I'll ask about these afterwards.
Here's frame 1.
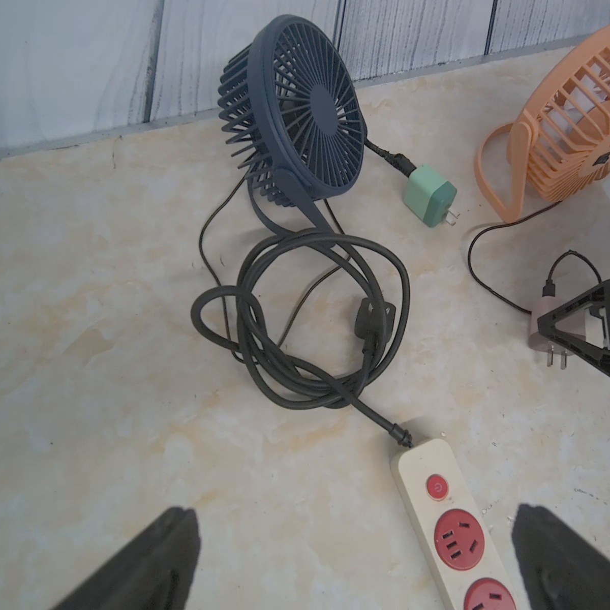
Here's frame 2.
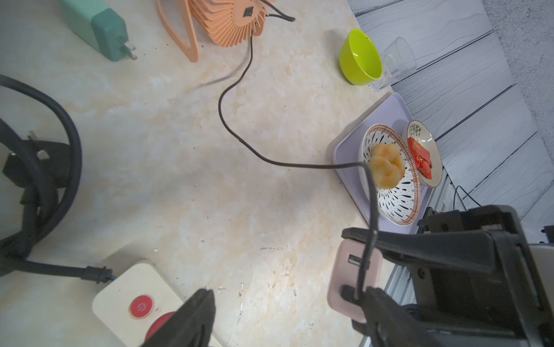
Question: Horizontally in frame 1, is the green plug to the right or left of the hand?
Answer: Right.

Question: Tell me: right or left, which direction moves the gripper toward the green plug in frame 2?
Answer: Left.

